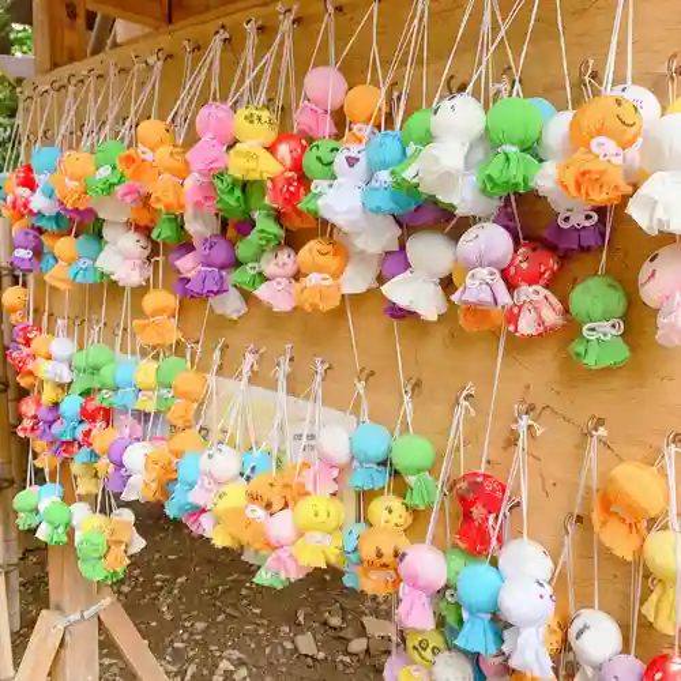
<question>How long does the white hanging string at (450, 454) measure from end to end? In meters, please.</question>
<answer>0.137 metres</answer>
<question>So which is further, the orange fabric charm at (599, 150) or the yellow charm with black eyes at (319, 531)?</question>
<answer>the yellow charm with black eyes</answer>
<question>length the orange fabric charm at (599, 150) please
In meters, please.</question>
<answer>0.076 metres</answer>
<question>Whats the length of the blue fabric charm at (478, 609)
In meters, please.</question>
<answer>0.069 metres</answer>
